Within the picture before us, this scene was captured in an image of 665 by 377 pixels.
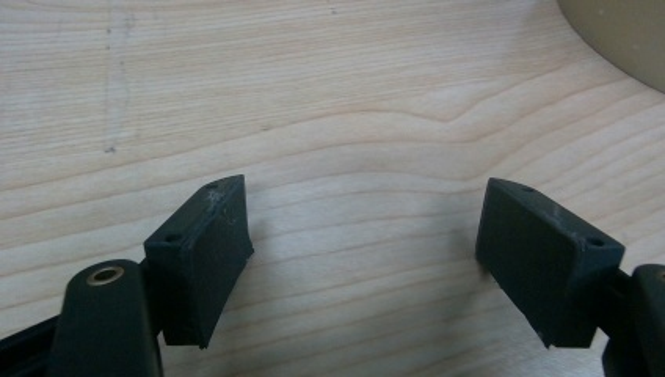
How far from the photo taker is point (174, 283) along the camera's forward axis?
62mm

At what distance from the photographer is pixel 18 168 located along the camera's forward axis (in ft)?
0.384

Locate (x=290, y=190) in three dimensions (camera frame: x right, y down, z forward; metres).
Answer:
(-0.013, 0.001, 0.113)

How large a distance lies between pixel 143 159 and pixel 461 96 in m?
0.121

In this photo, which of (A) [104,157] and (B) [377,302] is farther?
(A) [104,157]

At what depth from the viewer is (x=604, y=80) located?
0.138 metres

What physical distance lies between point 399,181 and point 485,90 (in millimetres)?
57

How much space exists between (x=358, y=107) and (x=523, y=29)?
8.8cm

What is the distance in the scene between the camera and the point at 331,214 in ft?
0.359

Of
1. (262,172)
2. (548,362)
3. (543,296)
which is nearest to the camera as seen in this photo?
(543,296)

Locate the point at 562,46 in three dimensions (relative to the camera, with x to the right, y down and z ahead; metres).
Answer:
(0.101, -0.062, 0.147)

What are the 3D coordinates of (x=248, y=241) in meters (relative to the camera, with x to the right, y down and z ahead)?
(-0.025, 0.016, 0.102)

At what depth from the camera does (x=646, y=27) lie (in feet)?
0.415

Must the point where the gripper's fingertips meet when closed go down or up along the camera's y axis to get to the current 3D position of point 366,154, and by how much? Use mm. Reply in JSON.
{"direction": "up", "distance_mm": 18}

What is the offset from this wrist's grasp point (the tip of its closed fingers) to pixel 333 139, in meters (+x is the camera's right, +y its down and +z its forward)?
(-0.010, -0.024, 0.011)

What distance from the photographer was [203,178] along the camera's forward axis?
0.115 m

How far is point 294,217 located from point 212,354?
0.146 ft

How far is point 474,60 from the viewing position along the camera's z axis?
0.142m

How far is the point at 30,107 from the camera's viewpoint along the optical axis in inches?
5.10

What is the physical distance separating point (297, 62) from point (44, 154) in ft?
0.325

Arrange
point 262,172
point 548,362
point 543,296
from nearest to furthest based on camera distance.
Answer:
1. point 543,296
2. point 548,362
3. point 262,172

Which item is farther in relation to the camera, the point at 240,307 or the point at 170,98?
the point at 170,98

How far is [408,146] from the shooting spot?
4.80 inches

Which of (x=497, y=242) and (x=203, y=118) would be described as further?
(x=203, y=118)

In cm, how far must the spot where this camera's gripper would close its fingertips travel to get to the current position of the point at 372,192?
0.6

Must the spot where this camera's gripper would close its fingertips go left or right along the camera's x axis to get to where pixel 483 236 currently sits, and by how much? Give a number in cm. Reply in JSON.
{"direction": "right", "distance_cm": 3.1}

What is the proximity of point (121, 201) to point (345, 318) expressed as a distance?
8.2 cm
